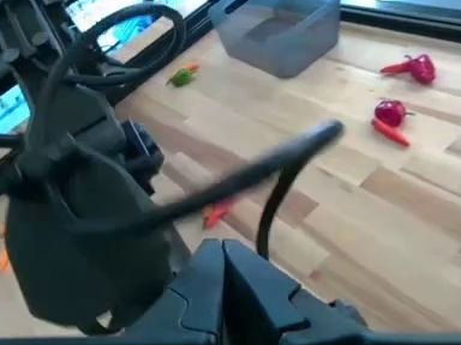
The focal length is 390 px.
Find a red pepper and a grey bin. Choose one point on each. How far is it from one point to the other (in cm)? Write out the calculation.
Red pepper: pixel (389, 110), depth: about 47.6 cm
Grey bin: pixel (276, 19), depth: about 73.1 cm
Gap in the image plane: about 23.8 cm
Depth gap = 73.1 - 47.6 = 25.5 cm
Straight-line distance = sqrt(gap in the image plane^2 + depth gap^2) = sqrt(23.8^2 + 25.5^2) = 34.9 cm
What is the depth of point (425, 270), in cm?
36.5
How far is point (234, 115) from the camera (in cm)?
60.4
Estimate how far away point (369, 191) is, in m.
0.440
